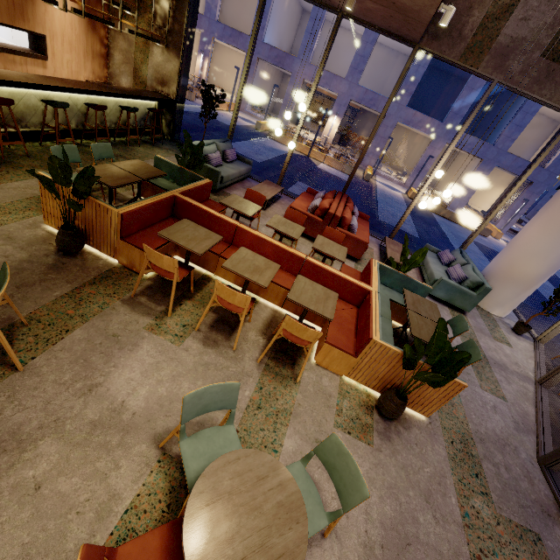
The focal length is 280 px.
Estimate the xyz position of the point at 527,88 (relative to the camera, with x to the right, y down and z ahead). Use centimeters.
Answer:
(570, -441, 645)

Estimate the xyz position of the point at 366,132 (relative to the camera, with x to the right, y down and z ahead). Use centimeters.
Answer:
(896, -1532, 2909)

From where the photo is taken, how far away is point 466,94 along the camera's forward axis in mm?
19516

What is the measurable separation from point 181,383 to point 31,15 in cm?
943

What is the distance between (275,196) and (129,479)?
23.4ft

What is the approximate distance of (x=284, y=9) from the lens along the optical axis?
2245 centimetres

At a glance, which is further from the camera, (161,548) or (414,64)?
(414,64)

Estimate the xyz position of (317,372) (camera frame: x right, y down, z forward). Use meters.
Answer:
(0.50, 1.24, 3.75)

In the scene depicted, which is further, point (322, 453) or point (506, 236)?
point (506, 236)

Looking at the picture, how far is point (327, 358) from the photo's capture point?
12.3ft

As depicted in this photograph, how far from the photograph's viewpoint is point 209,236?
13.0ft

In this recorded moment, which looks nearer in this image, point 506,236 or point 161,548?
point 161,548

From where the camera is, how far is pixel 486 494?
3217 mm

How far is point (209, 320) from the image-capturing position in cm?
379

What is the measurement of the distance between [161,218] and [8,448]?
3253 millimetres

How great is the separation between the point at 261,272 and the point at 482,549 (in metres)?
3.66

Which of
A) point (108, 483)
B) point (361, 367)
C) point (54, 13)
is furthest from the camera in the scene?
point (54, 13)

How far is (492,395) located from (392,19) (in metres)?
7.60

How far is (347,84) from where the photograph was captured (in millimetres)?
21141

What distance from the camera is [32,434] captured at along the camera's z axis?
2209 mm

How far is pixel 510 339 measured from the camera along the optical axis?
6.71 m

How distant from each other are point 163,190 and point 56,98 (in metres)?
3.43

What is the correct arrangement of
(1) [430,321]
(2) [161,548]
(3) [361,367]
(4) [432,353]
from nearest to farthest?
(2) [161,548], (4) [432,353], (3) [361,367], (1) [430,321]
